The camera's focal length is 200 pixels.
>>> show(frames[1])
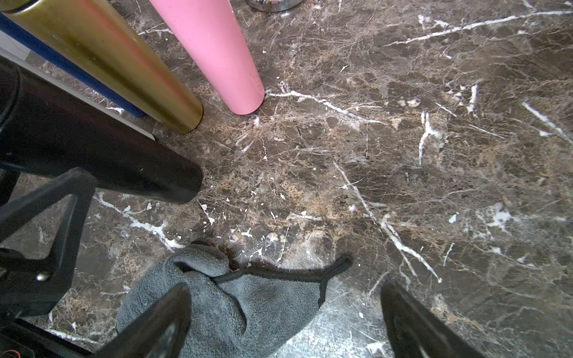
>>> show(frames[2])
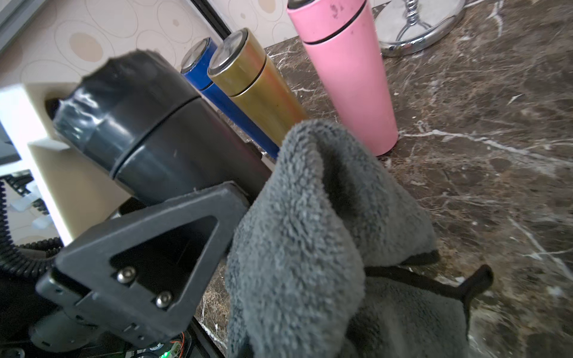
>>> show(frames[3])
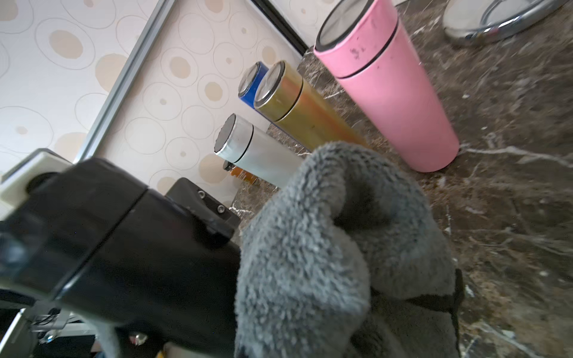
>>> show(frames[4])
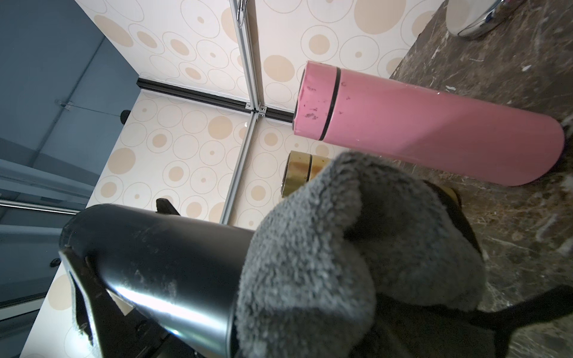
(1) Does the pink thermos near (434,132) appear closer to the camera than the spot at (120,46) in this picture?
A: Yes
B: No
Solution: A
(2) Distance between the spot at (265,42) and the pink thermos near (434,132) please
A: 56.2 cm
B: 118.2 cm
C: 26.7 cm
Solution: A
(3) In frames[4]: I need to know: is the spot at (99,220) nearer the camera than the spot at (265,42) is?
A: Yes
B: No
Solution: A
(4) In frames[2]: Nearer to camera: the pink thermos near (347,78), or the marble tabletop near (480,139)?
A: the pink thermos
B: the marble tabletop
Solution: A
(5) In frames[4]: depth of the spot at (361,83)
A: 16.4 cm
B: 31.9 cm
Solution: A
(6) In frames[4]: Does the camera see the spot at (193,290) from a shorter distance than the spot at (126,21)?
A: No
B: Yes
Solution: B
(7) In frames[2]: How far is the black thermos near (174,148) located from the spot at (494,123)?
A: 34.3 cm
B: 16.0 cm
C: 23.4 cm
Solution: A
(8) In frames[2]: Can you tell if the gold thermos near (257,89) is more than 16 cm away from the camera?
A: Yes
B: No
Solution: A
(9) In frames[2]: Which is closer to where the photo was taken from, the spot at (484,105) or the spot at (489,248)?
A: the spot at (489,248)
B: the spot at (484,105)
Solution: A
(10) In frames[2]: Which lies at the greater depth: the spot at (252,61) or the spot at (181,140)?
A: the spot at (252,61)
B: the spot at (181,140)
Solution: A
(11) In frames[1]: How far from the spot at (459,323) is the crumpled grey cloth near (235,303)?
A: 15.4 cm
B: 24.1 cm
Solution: B
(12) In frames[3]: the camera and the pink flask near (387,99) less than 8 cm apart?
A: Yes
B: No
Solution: B
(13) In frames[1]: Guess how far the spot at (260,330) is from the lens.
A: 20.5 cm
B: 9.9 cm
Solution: A
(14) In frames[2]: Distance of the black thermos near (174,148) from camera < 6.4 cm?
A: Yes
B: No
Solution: B
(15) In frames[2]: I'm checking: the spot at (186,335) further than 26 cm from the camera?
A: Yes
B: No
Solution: A
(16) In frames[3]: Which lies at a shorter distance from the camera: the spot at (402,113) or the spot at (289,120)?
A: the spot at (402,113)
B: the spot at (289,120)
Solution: A
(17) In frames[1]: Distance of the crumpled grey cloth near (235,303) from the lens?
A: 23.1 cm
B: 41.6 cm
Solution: A
